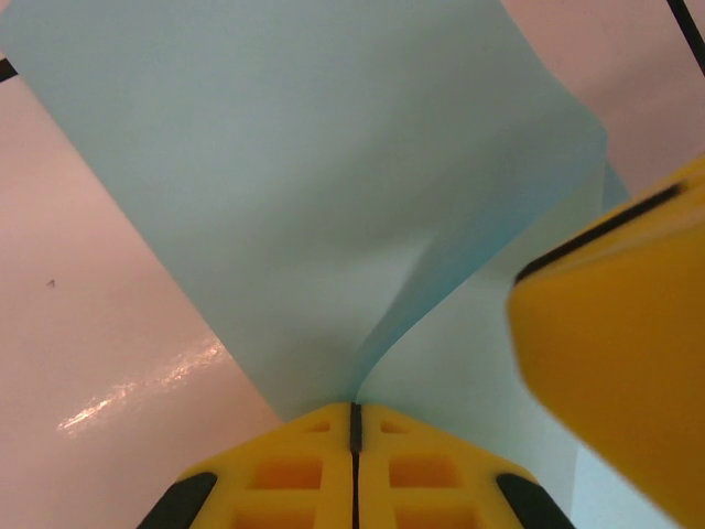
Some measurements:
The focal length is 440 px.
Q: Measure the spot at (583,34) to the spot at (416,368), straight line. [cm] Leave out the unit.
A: 8.7
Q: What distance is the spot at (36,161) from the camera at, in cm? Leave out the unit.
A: 8.9
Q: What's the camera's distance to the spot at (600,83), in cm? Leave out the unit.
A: 10.1
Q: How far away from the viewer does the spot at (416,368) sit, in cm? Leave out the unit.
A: 9.7
